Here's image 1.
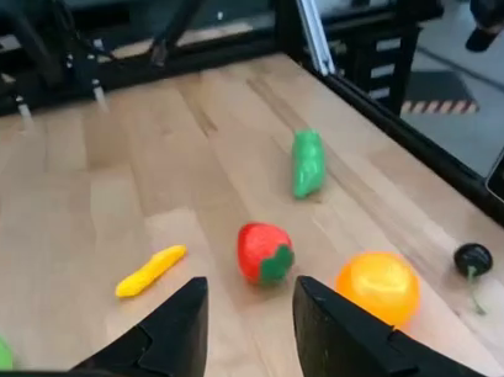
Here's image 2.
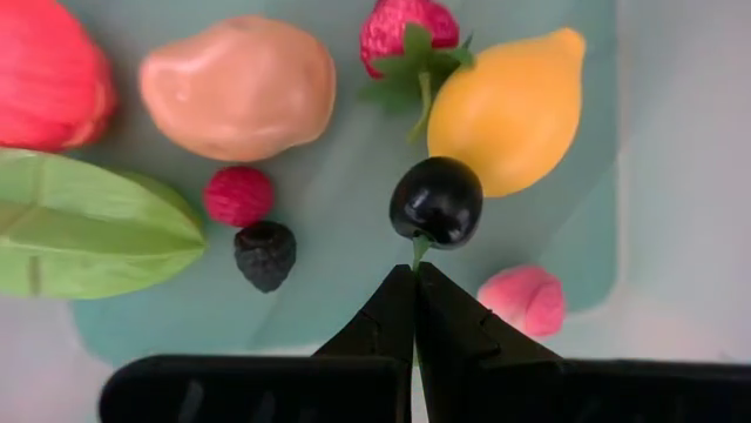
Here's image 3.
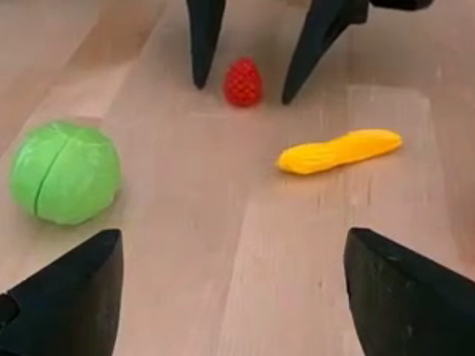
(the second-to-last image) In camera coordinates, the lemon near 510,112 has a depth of 105mm.
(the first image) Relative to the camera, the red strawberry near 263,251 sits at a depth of 278mm.
